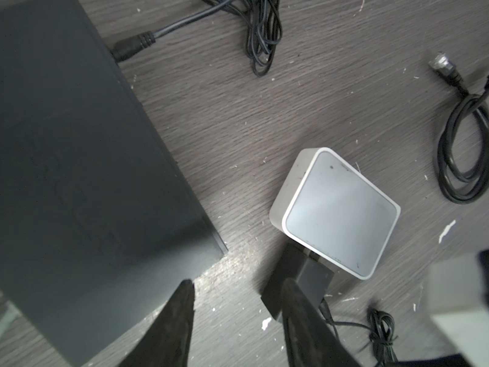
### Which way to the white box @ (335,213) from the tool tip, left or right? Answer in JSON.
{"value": "right"}

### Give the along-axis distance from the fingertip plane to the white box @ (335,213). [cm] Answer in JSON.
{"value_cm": 7.0}

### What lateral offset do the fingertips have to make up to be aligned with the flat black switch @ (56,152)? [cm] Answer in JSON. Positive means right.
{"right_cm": -8.9}

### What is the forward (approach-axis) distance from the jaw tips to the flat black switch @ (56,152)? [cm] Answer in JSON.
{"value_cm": 3.7}

